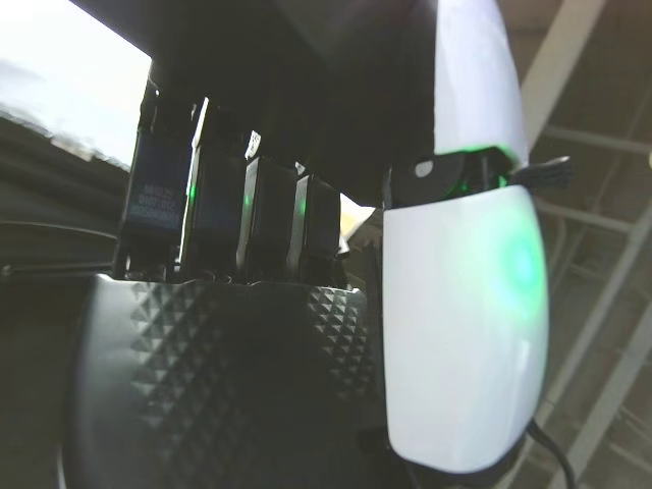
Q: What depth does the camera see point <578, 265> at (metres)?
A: Approx. 2.09 m.
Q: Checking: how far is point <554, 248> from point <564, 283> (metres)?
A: Approx. 0.25 m.
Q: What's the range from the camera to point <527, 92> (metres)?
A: Approx. 1.88 m.
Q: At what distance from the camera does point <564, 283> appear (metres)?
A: Approx. 2.16 m.
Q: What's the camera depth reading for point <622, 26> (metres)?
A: Approx. 1.87 m.
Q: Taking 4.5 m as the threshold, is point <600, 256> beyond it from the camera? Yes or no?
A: No.
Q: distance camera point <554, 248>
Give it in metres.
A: Approx. 2.12 m.
